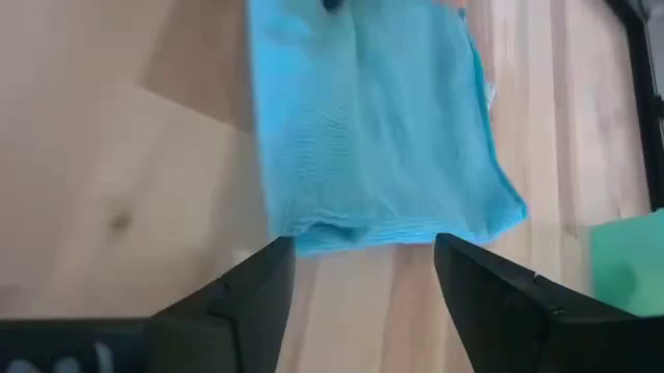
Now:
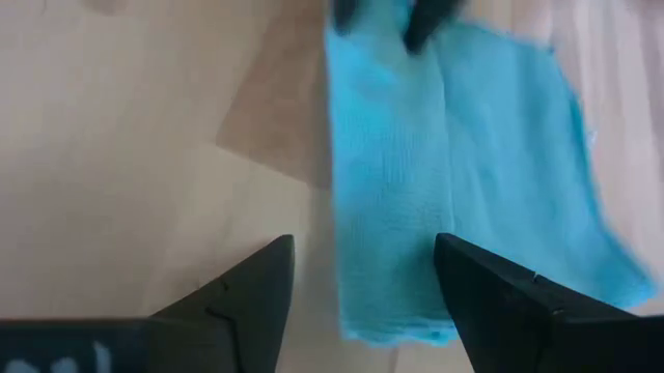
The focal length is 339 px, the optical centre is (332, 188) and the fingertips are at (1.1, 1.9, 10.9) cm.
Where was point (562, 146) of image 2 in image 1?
[466, 96]
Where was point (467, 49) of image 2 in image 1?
[381, 9]
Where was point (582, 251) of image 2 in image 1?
[477, 183]
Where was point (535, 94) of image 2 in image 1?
[444, 53]
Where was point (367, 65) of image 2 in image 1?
[284, 18]
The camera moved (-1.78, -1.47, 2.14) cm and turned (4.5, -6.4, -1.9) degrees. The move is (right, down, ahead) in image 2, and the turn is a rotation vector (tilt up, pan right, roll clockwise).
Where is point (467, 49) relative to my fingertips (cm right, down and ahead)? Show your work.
Same point in image 1: (381, 9)
Lens distortion: small
With the camera's turn undone = (381, 9) rotated by (-4.5, 6.4, 1.9) degrees = (423, 40)
Disparity in x = 423 − 467 = -44 px
Pixels from centre = 423 − 332 = 91 px
Depth = (focal length × move right − pixels from centre × move ahead) ÷ disparity = (339 × (-1.78) − 91 × 2.14) ÷ (-44) = (-603.42 − 194.74) ÷ (-44) = -798.16 ÷ (-44) = 18.1 cm
Right of the camera = (x − centre x) × depth ÷ focal length = (467 − 332) × 18.1 ÷ 339 = 7.2 cm
Down from the camera = (y − centre y) × depth ÷ focal length = (49 − 188) × 18.1 ÷ 339 = -7.4 cm
Offset = (right, down, depth) − fingertips = (7.2, -7.4, 18.1) − (1.1, 1.9, 10.9) = (6.1, -9.3, 7.2) cm
Would closing now pinch that exact spot? no
